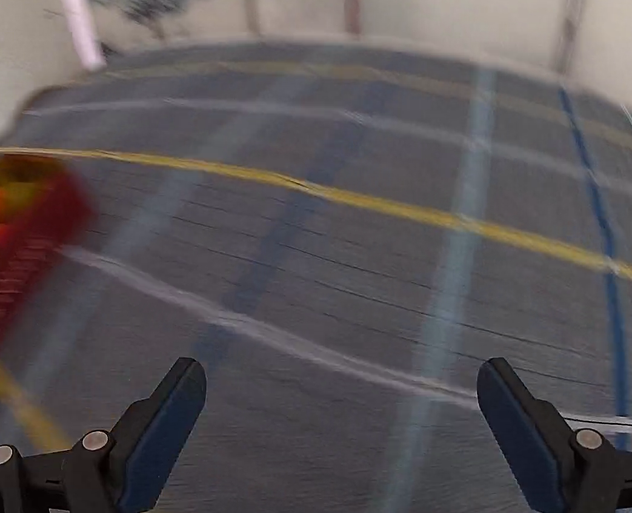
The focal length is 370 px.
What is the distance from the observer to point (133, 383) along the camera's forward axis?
0.162 metres

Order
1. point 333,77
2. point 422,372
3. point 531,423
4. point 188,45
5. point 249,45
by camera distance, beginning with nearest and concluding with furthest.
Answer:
point 531,423
point 422,372
point 333,77
point 249,45
point 188,45

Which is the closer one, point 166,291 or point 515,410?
point 515,410

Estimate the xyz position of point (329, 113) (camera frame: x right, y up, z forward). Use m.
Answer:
(0.011, 0.128, 0.318)

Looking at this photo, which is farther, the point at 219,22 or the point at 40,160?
the point at 219,22

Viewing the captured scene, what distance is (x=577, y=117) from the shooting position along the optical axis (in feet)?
1.032

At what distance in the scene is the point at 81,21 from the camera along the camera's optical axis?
1.275m

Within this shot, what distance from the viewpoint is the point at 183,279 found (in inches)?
8.01

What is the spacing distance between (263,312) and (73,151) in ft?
1.051

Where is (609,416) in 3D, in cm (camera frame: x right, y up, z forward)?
(13.8, -7.7, 12.5)

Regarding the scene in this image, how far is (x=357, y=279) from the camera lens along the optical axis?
19.5 centimetres

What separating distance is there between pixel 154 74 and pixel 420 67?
14.59 inches

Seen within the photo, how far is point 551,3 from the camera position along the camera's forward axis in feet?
1.685

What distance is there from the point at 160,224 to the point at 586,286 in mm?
272

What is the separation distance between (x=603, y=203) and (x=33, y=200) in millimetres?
414

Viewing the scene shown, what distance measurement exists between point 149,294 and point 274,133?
173 millimetres

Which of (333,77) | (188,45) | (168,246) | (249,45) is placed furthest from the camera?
(188,45)

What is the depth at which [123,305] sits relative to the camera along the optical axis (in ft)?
0.635

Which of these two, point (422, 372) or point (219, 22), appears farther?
point (219, 22)

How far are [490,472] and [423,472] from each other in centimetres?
2.9

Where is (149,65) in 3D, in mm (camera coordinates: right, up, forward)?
(-273, 309, 507)

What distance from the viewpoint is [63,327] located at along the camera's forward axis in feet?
0.609

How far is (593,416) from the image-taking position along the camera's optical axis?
12.7 centimetres
